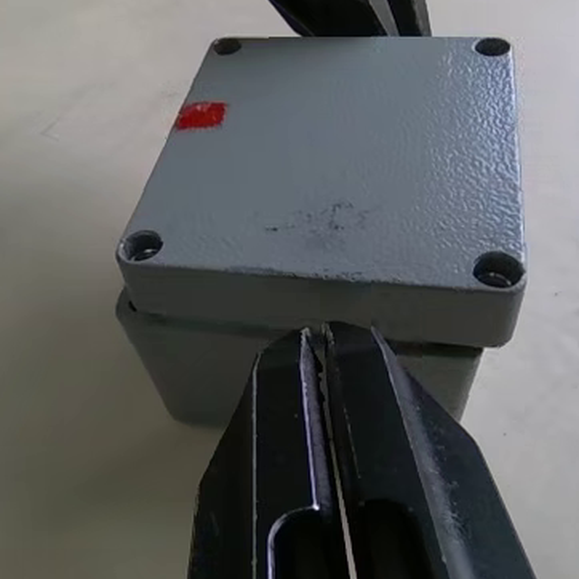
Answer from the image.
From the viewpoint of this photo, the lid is 11cm away.
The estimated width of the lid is 7cm.
